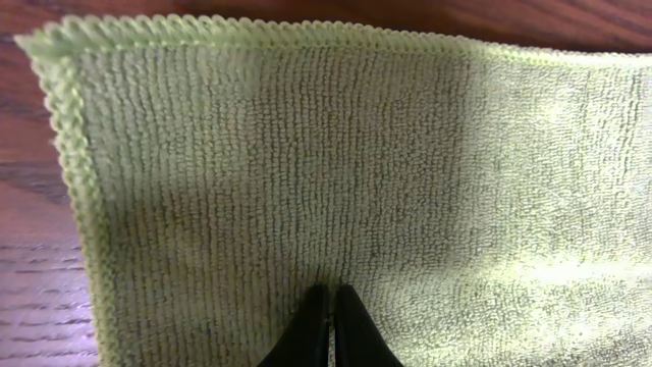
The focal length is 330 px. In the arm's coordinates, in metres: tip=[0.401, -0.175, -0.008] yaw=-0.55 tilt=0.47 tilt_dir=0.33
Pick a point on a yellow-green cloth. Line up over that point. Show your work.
Yellow-green cloth: at (415, 166)
Going straight down, the gripper lands at: (322, 297)
Error right in the picture ~ 0.029 m
Error up in the picture ~ 0.039 m
Picture right, in the arm's axes = (cos(yaw), sin(yaw)) = (cos(-0.55), sin(-0.55)) = (0.853, -0.523)
Picture up, in the arm's axes = (-sin(yaw), cos(yaw)) = (0.523, 0.853)
Move = error right * picture right + error up * picture up = 0.029 * (0.853, -0.523) + 0.039 * (0.523, 0.853) = (0.045, 0.018) m
Goal = tip + move = (0.401, -0.175) + (0.045, 0.018) = (0.446, -0.157) m
Length of the move = sqrt(0.045**2 + 0.018**2) = 0.048 m
Lined up before the move (within 0.02 m)? 0.048 >= 0.02, so no
